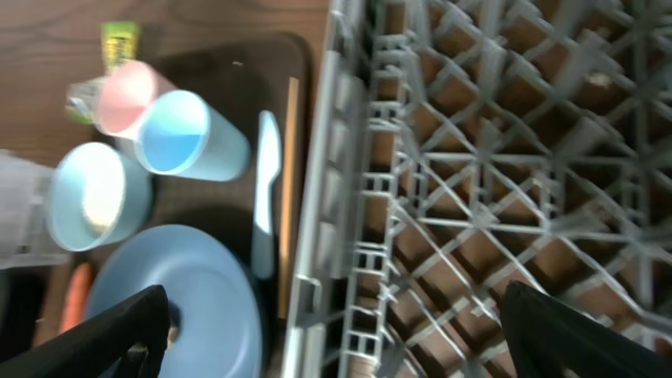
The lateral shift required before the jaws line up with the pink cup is 20cm left.
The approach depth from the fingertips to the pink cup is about 27cm.
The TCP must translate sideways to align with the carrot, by 29cm left.
